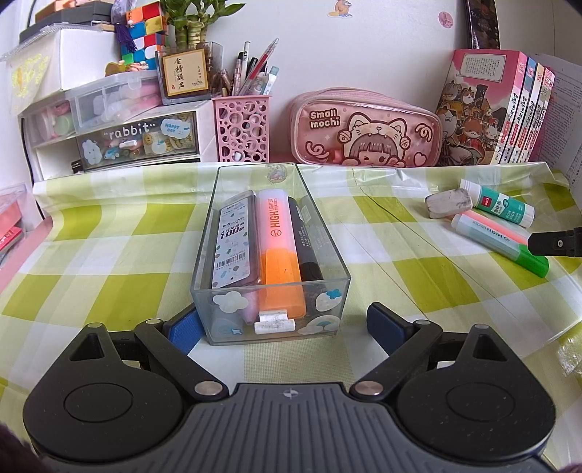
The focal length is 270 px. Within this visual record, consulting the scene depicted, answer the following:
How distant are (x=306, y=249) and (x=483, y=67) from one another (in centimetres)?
38.5

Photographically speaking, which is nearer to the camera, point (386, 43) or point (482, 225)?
point (482, 225)

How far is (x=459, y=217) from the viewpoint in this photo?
0.238 metres

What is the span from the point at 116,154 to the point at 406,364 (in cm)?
30.6

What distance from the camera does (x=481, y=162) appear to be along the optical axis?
0.950 feet

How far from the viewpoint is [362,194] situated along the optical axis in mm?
294

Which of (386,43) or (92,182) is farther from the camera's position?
(386,43)

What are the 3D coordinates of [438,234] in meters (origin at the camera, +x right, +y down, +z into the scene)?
(0.142, -0.010, 0.234)

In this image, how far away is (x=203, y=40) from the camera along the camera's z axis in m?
0.272

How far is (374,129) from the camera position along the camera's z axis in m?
0.319

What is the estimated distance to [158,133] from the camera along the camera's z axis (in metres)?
0.233

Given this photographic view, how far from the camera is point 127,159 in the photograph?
0.791ft

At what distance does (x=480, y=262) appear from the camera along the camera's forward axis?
20.0 cm

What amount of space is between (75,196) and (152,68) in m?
0.192

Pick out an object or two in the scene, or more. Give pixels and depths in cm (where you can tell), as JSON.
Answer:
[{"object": "black marker", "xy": [307, 251], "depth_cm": 17.9}, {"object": "clear box", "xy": [323, 317]}, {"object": "pink pen holder", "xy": [242, 130], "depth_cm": 33.0}, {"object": "lead-refill case", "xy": [234, 240], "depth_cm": 16.9}, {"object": "orange highlighter", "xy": [280, 255], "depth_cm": 15.9}]

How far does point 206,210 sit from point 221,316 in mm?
162

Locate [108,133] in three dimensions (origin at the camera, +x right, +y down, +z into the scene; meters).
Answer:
(-0.191, -0.117, 0.221)

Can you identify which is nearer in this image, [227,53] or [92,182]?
[92,182]
